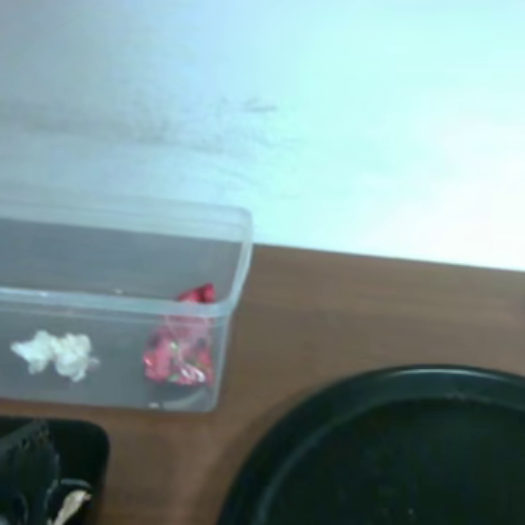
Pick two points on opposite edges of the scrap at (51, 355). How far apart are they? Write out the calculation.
Real span ≈ 5.7 cm
Opposite edges: (12, 351), (99, 360)
Span in pixels = sqrt((99 - 12)^2 + (360 - 351)^2) = 87 px
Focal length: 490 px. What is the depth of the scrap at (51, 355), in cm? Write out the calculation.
Distance = focal length * real span / span in pixels = 490 * 5.7 / 87 = 32.1 cm
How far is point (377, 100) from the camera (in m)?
0.562
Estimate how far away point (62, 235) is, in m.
0.471
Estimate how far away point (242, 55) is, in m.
0.540
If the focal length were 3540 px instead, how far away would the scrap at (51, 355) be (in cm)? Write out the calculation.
Distance = focal length * real span / span in pixels = 3540 * 5.7 / 87 = 231.9 cm
